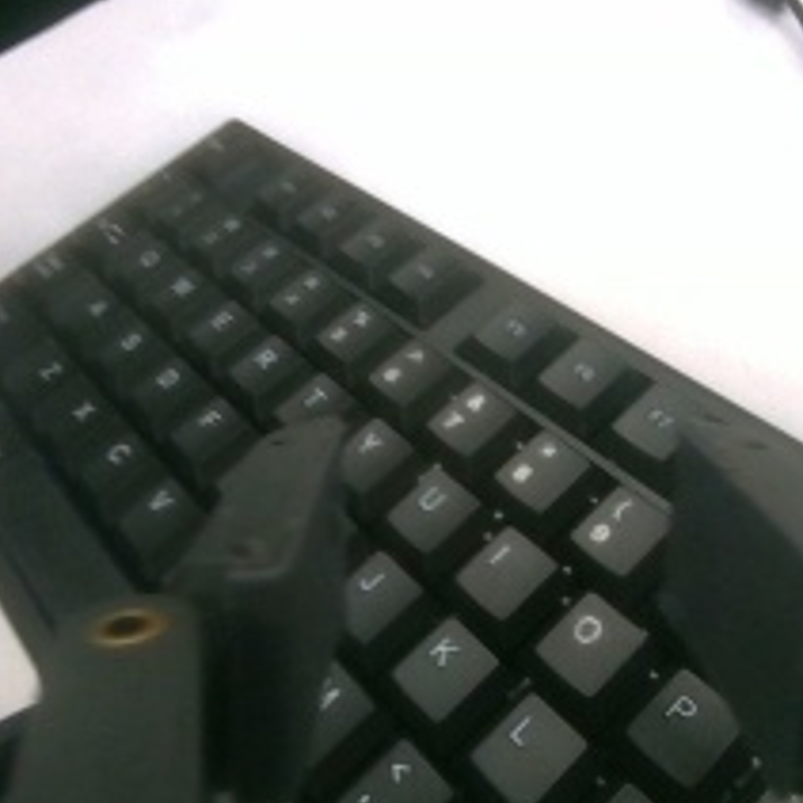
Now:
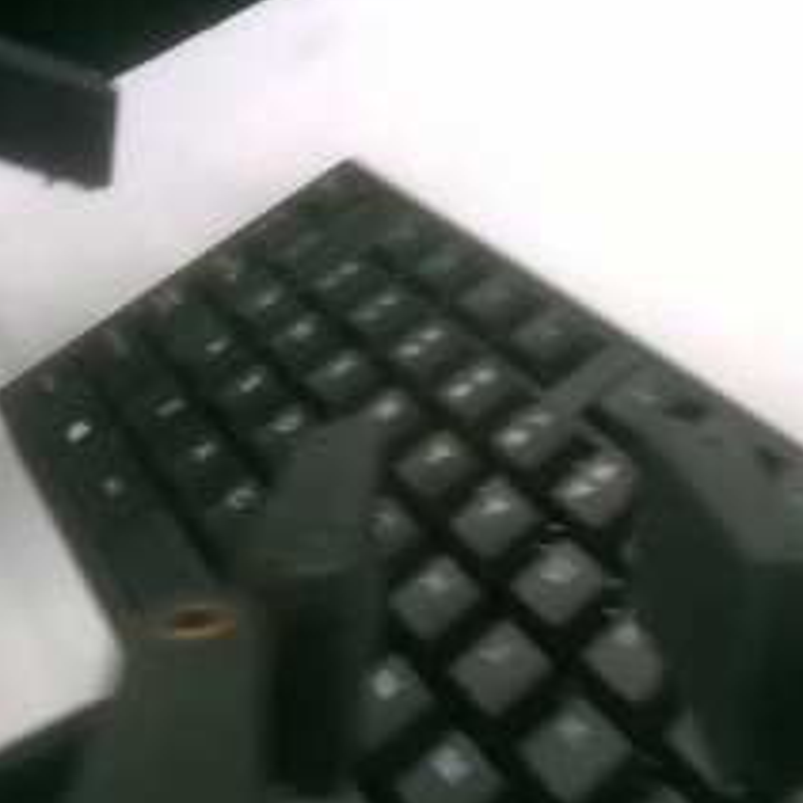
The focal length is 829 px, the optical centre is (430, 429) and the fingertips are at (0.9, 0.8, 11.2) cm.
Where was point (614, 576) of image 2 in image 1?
[565, 563]
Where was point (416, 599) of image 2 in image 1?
[354, 599]
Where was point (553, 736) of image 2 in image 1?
[505, 739]
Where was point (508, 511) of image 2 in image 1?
[446, 501]
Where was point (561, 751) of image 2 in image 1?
[513, 755]
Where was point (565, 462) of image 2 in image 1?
[507, 446]
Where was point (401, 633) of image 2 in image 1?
[341, 638]
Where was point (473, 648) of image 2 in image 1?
[417, 650]
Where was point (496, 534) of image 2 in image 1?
[435, 526]
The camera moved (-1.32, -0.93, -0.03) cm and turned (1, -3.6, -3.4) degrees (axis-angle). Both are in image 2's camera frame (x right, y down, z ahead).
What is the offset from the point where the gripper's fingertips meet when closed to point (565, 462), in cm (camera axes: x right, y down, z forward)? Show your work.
Same point in image 1: (507, 446)
Lens distortion: small
Without the rotation = (507, 446) rotated by (-1, 3.6, 3.4) degrees = (558, 467)
Disparity in x = 558 - 565 = -7 px, too small to triangulate
Depth by eye: about 16.5 cm
Right of the camera = (x - centre x) * depth / focal length = (565 - 430) * 16.5 / 829 = 2.7 cm
Down from the camera = (y - centre y) * depth / focal length = (462 - 429) * 16.5 / 829 = 0.7 cm
From the fingertips = (right, down, depth) - fingertips = (2.7, 0.7, 16.5) - (0.9, 0.8, 11.2) = (1.8, -0.1, 5.3) cm
Between the fingers? no
